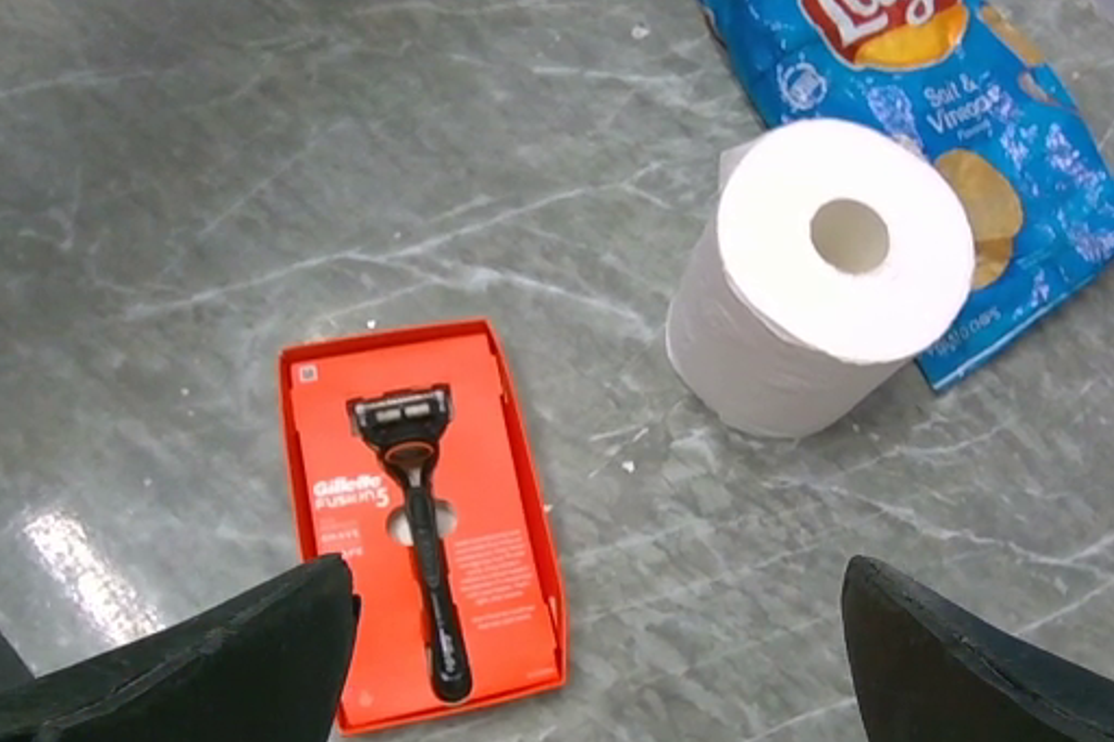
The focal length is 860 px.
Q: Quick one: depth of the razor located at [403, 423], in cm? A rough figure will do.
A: About 39 cm.
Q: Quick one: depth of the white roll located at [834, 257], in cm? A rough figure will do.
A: About 37 cm.
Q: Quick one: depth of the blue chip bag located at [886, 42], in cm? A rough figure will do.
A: About 46 cm.
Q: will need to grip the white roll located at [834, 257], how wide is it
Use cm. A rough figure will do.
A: About 11 cm.
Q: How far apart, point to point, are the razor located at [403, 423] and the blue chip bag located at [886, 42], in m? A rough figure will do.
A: About 0.33 m.
